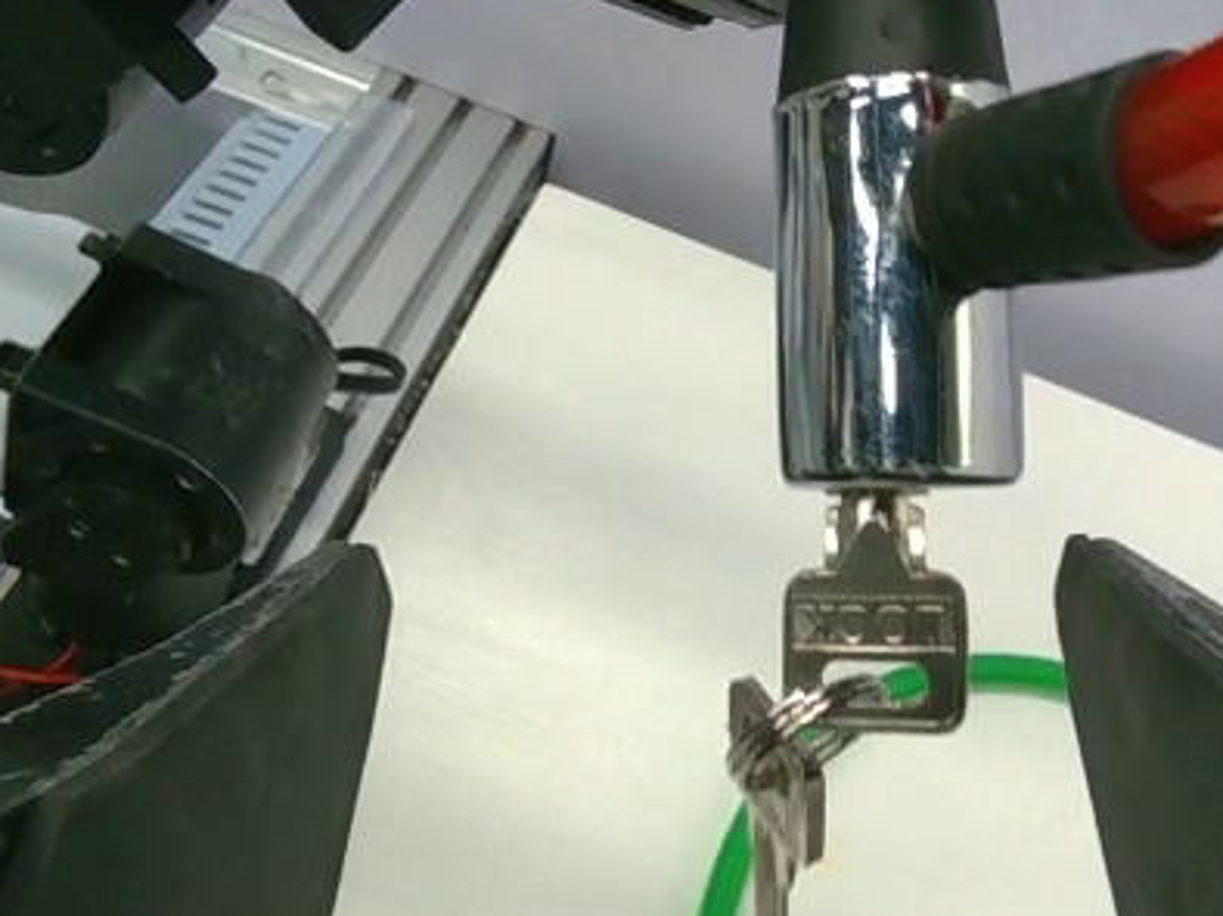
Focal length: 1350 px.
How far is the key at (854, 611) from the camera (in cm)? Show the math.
Actual size ≈ 1.7 cm
Opposite edges: (783, 611), (963, 611)
Apparent size = 963 − 783 = 180 px
Depth = focal length × actual size ÷ apparent size = 1350 × 1.7 ÷ 180 = 12.8 cm
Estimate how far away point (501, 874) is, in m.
0.44
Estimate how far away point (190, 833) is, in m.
0.10
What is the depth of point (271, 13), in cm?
66.3
